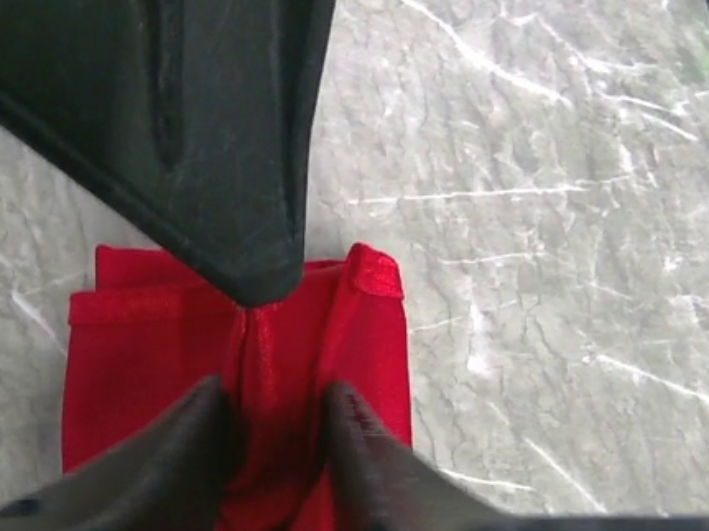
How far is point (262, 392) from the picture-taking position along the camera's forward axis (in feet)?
0.498

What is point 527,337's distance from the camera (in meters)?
0.211

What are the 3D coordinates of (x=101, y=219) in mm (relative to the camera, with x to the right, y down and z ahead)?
(-72, -13, 179)

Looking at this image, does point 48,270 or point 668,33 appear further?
point 668,33

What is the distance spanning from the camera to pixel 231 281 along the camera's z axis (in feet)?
0.350

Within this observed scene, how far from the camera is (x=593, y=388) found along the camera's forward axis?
21.3 cm

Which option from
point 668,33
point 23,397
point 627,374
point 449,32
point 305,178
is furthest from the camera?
point 668,33

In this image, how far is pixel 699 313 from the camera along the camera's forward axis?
0.776ft

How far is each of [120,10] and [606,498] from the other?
193 mm

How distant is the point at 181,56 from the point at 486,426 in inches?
5.80

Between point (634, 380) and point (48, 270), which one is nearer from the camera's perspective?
point (48, 270)

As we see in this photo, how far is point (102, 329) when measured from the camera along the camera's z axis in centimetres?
15.4

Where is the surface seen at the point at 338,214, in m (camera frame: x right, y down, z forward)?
(-0.005, -0.016, 0.203)

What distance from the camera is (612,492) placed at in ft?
0.668

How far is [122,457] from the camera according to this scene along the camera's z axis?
3.59 inches

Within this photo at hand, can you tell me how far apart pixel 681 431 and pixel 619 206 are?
3.17 inches

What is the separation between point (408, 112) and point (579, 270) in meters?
0.079

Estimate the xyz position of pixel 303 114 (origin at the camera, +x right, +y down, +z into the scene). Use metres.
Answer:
(-0.008, -0.024, 0.103)

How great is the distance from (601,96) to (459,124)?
0.063 meters

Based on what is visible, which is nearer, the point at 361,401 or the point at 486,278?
the point at 361,401

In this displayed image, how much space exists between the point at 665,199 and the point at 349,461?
0.645ft

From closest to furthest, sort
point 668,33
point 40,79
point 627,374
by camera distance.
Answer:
point 40,79, point 627,374, point 668,33

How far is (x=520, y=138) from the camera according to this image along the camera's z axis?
0.769 feet
